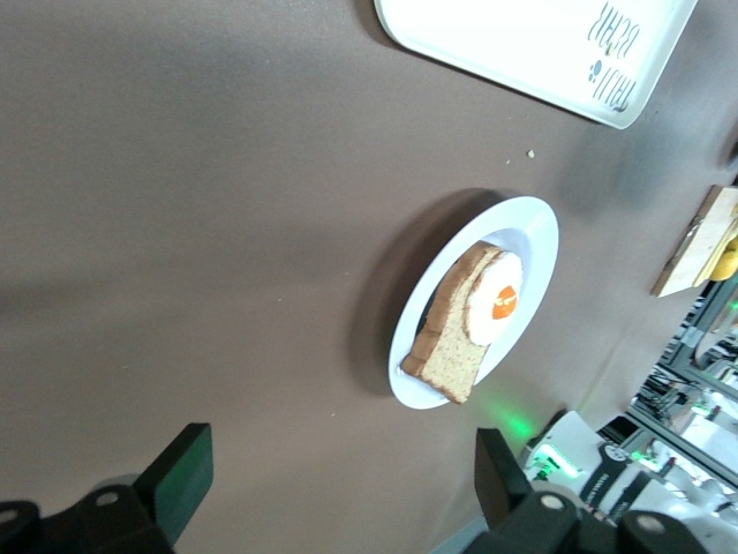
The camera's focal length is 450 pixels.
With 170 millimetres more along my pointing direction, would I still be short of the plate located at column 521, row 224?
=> Yes
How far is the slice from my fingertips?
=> 232 millimetres
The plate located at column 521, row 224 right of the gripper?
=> Yes
